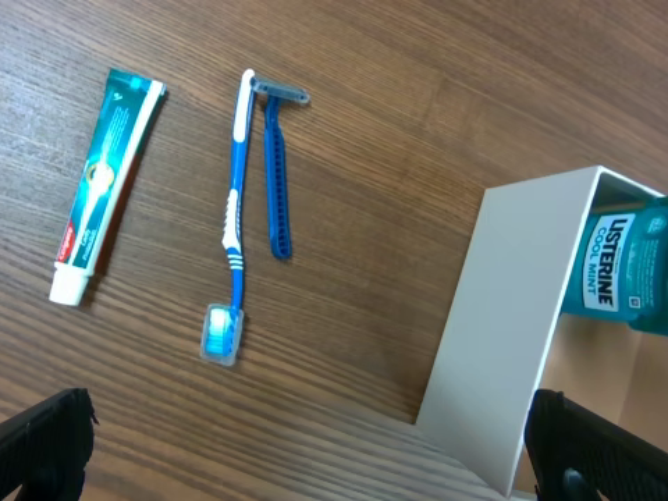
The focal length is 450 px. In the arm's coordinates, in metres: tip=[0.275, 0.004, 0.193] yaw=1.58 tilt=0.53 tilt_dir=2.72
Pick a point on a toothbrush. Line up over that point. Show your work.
Toothbrush: at (223, 324)
Spot straight below the gripper: (236, 311)
Offset right in the picture ≈ -0.008 m
Offset up in the picture ≈ -0.008 m
Picture right, in the arm's axes = (cos(yaw), sin(yaw)) = (cos(1.58), sin(1.58)) = (-0.009, 1.000)
Picture up, in the arm's axes = (-sin(yaw), cos(yaw)) = (-1.000, -0.009)
Move = offset right * picture right + offset up * picture up = -0.008 * (-0.009, 1.000) + (-0.008) * (-1.000, -0.009) = (0.008, -0.008) m
Goal = tip + move = (0.275, 0.004) + (0.008, -0.008) = (0.283, -0.004) m
Length of the move = sqrt(0.008^2 + (-0.008)^2) = 0.011 m
Lined up to begin with (within 0.02 m)? 0.011 < 0.02, so yes
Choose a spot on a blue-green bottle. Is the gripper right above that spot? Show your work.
Blue-green bottle: at (665, 259)
Spot straight below the gripper: (236, 311)
Offset right in the picture ≈ 0.203 m
Offset up in the picture ≈ 0.035 m
Picture right, in the arm's axes = (cos(yaw), sin(yaw)) = (cos(1.58), sin(1.58)) = (-0.009, 1.000)
Picture up, in the arm's axes = (-sin(yaw), cos(yaw)) = (-1.000, -0.009)
Move = offset right * picture right + offset up * picture up = 0.203 * (-0.009, 1.000) + 0.035 * (-1.000, -0.009) = (-0.037, 0.203) m
Goal = tip + move = (0.275, 0.004) + (-0.037, 0.203) = (0.238, 0.207) m
Length of the move = sqrt((-0.037)^2 + 0.203^2) = 0.206 m
Lined up (within 0.02 m)? 0.206 >= 0.02, so no
